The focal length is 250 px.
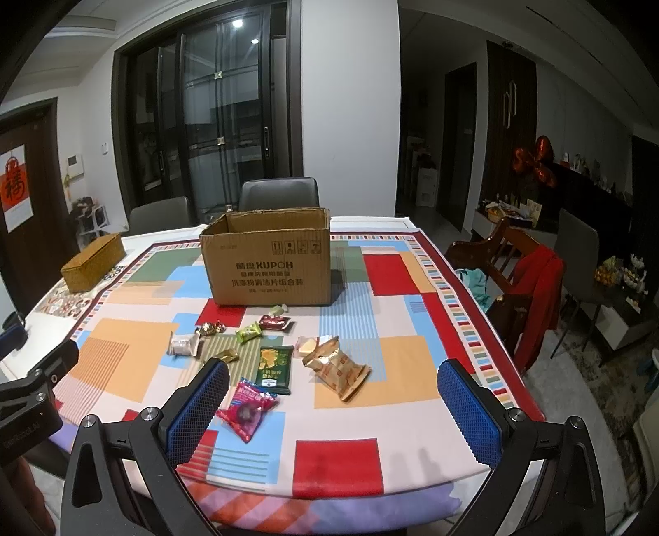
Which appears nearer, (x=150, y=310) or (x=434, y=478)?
(x=434, y=478)

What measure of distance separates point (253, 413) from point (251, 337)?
0.15m

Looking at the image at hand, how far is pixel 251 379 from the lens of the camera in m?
0.34

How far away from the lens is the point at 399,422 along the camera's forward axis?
0.916ft

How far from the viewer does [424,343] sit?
39.6 centimetres

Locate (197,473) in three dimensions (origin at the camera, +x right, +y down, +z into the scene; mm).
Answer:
(-160, 223, 204)

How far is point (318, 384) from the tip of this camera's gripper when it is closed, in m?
0.23

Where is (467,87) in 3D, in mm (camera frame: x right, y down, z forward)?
(1622, -2365, 2052)

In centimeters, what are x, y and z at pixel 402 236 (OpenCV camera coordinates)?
(21.6, -15.0, 76.9)

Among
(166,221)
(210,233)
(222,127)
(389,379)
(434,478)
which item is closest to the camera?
(434,478)

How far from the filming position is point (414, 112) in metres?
3.10

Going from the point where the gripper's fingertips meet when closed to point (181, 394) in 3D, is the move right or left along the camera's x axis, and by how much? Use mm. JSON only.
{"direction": "left", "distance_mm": 56}

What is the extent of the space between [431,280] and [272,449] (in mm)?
471

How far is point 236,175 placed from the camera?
1585mm

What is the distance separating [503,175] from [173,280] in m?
2.85

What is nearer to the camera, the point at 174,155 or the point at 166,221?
the point at 166,221

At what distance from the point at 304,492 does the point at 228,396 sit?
0.568ft

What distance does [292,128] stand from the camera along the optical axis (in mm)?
1319

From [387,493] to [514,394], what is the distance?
0.24 metres

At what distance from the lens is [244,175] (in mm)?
1592

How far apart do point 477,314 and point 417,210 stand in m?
3.26

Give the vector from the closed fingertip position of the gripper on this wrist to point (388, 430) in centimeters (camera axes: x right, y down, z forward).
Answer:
(6.7, 14.4, 14.3)

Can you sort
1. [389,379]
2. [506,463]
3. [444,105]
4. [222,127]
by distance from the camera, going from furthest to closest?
1. [444,105]
2. [222,127]
3. [389,379]
4. [506,463]

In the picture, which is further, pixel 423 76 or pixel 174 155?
pixel 423 76

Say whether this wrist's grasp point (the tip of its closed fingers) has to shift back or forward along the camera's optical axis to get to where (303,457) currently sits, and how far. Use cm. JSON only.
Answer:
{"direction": "forward", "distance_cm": 11.2}

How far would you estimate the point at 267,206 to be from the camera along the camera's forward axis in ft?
3.64

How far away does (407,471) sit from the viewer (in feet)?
0.72
